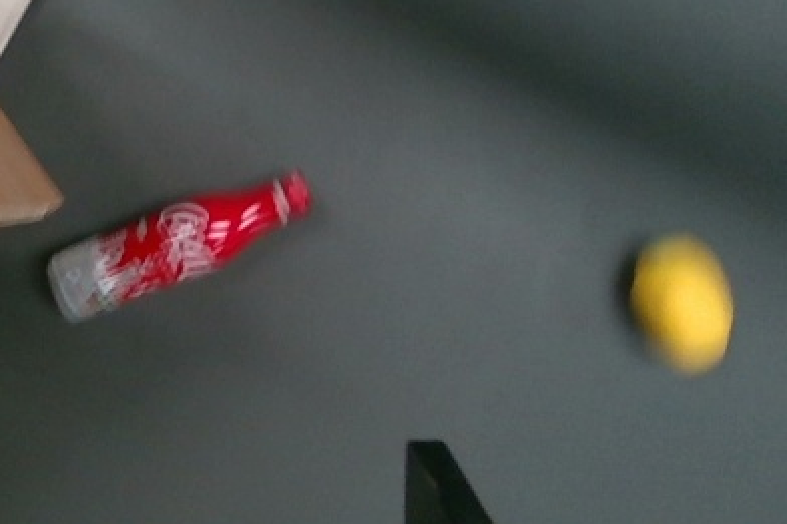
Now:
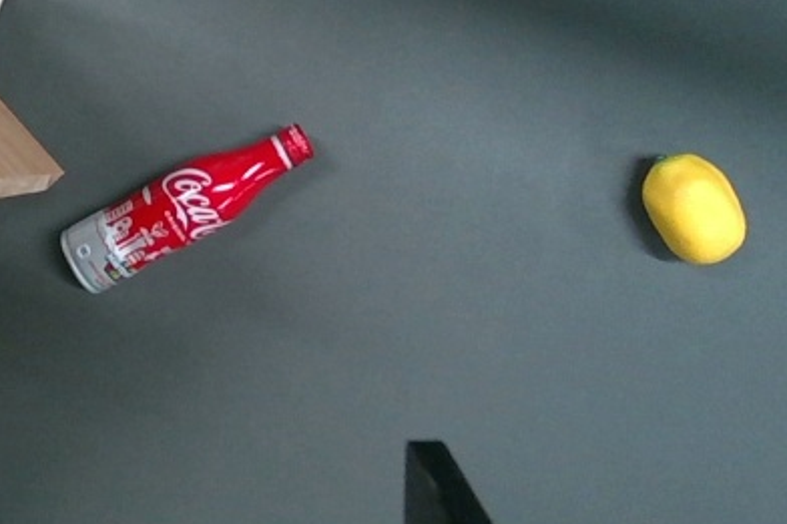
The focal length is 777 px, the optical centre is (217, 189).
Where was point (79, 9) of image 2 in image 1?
[96, 35]
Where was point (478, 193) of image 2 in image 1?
[471, 264]
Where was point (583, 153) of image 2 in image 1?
[578, 236]
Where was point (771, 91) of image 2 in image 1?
[767, 197]
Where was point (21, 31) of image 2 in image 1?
[35, 50]
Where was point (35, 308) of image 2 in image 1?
[15, 328]
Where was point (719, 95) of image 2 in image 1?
[716, 195]
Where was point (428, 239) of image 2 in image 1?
[417, 304]
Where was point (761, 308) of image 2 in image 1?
[737, 409]
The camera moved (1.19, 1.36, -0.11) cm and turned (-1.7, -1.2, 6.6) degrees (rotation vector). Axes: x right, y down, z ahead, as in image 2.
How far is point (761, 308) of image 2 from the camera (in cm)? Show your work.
Match in image 1: (737, 409)
Lens distortion: small
Without the rotation = (737, 409) rotated by (1.7, 1.2, -6.6) degrees = (778, 325)
Shift in x = 778 − 761 = 17 px
Pixels from centre = 778 − 217 = 561 px
Depth = (focal length × move right − pixels from centre × move ahead) ÷ shift = (777 × 1.19 − 561 × (-0.11)) ÷ 17 = (924.63 − (-61.71)) ÷ 17 = 986.34 ÷ 17 = 58.0 cm
